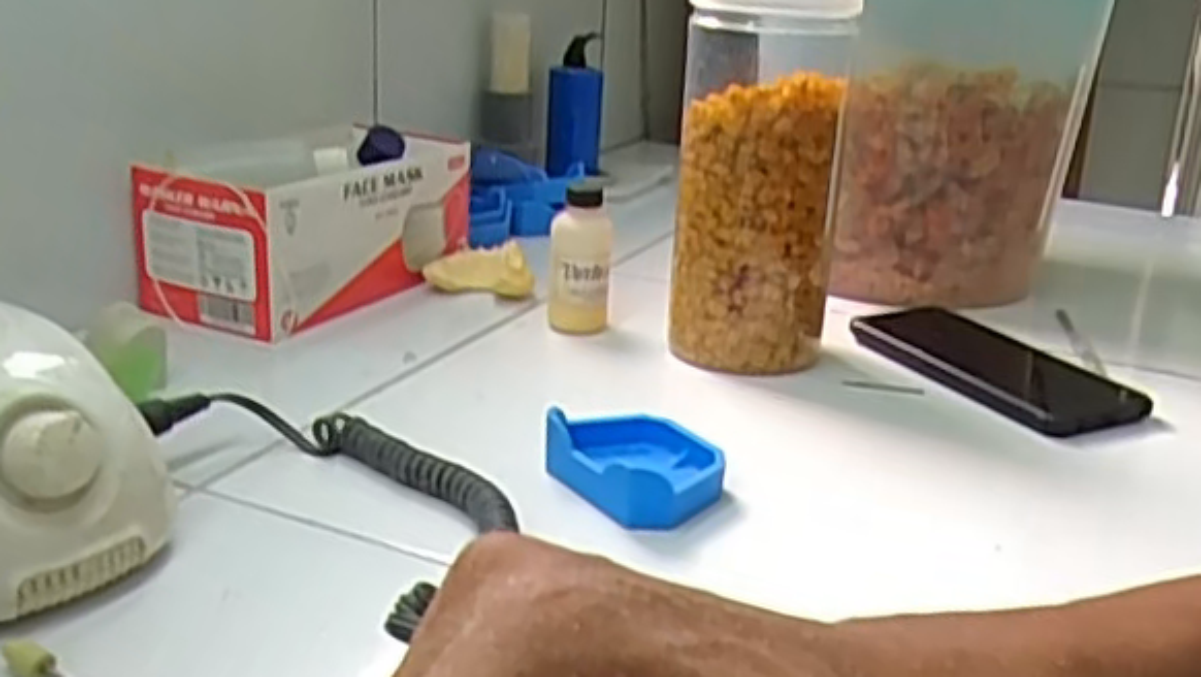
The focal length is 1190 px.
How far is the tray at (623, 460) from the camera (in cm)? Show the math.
Edge pixels: (544, 463), (724, 480)
Actual span parallel to the image plane ≈ 7.8 cm
Apparent span = sqrt((724 - 544)^2 + (480 - 463)^2) = 181 px
Depth = focal length * actual span / apparent span = 1190 * 7.8 / 181 = 51.3 cm
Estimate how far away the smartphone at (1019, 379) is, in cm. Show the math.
Edge pixels: (865, 317), (1124, 425)
Actual span parallel to the image plane ≈ 16.0 cm
Apparent span = sqrt((1124 - 865)^2 + (425 - 317)^2) = 281 px
Depth = focal length * actual span / apparent span = 1190 * 16.0 / 281 = 67.8 cm
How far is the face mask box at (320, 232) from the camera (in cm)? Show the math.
Edge pixels: (135, 255), (470, 202)
Actual span parallel to the image plane ≈ 21.4 cm
Apparent span = sqrt((470 - 135)^2 + (255 - 202)^2) = 339 px
Depth = focal length * actual span / apparent span = 1190 * 21.4 / 339 = 75.1 cm
